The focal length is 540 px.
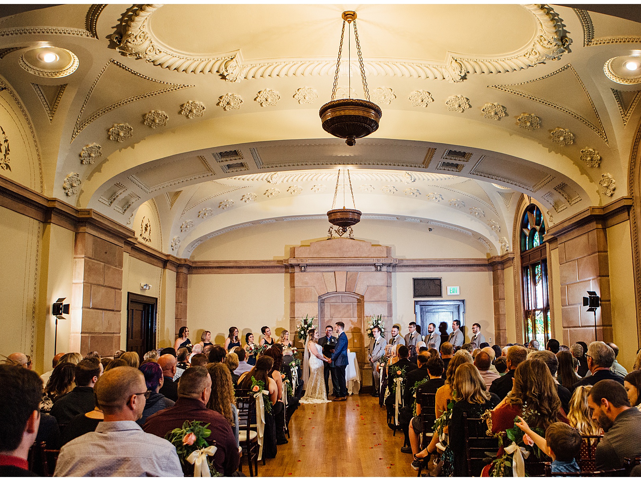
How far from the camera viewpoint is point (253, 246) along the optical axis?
1500 cm

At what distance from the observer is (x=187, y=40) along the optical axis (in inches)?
245

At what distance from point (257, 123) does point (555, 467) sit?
6.49 meters

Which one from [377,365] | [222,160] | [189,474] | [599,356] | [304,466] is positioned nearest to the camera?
[189,474]

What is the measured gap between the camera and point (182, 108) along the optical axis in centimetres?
768

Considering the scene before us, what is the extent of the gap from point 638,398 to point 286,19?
4887 millimetres

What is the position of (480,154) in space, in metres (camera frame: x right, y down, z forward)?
(2.47, -1.33, 8.38)

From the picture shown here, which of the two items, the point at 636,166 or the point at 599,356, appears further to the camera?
the point at 636,166

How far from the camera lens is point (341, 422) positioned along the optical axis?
27.6 ft

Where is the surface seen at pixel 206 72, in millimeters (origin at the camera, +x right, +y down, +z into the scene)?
(-1436, -2107, 6849)

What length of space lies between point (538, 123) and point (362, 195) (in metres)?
6.07

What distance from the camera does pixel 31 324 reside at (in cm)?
709

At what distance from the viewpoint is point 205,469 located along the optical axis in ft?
9.14

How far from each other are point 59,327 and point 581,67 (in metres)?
7.55

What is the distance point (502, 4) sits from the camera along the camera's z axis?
5.55 m

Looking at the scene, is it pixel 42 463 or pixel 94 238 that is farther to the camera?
pixel 94 238

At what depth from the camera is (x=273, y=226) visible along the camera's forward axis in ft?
49.3

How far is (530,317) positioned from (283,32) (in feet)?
28.9

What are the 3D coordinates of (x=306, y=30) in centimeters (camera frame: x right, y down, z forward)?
(-16, -238, 619)

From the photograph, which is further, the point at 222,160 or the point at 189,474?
the point at 222,160

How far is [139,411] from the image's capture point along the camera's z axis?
2460mm

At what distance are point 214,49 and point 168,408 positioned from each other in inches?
182

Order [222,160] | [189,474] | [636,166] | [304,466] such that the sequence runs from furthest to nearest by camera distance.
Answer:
[222,160]
[636,166]
[304,466]
[189,474]
